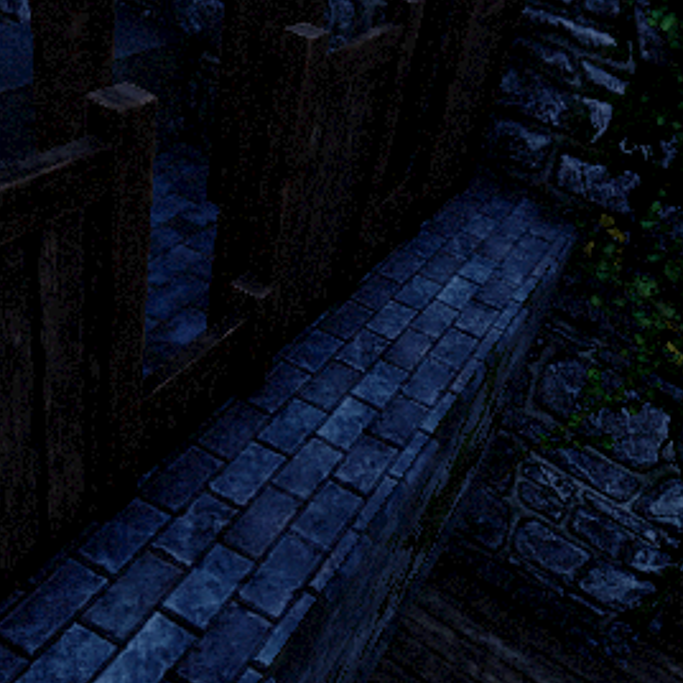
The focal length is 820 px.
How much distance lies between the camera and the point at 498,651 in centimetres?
769

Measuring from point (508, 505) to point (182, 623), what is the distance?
5.46 meters

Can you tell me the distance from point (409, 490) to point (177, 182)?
4712 mm

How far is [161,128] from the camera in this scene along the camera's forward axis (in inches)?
310

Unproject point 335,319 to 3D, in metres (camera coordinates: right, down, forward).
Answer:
(-0.02, -0.12, 4.63)

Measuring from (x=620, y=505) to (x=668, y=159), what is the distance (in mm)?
3188

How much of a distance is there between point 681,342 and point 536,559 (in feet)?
9.74

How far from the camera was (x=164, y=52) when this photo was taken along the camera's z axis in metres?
7.39

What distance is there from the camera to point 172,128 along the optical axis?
315 inches

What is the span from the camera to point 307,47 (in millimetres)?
3088

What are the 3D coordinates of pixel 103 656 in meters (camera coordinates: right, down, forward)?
(-0.80, 1.08, 2.85)

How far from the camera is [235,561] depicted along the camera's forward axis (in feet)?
10.6

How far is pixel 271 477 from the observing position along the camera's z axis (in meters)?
3.62

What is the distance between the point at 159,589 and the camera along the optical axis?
3087 mm

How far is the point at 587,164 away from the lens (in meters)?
6.04

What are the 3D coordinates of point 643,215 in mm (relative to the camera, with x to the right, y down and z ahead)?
(2211, -914, 5780)

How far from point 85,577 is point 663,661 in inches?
267

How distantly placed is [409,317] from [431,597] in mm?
4255
